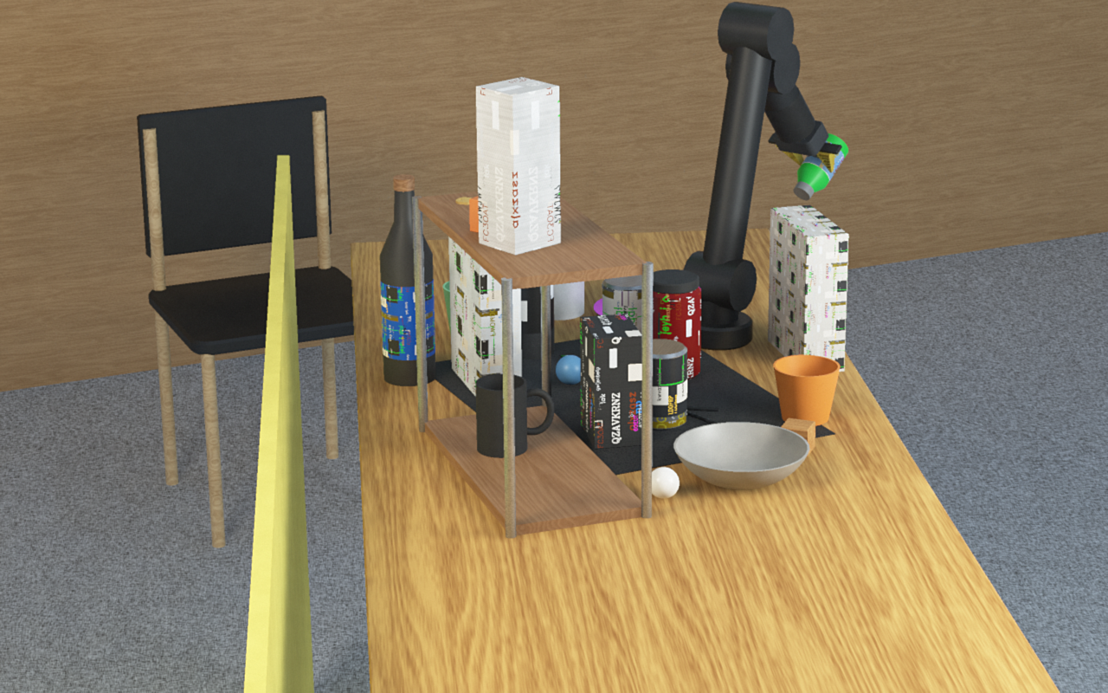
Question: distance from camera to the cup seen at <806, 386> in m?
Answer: Roughly 3.27 m.

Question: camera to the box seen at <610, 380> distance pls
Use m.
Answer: Roughly 3.20 m.

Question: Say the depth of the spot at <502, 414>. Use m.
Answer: Roughly 3.15 m.

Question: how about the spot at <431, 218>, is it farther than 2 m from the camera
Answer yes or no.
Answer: Yes.

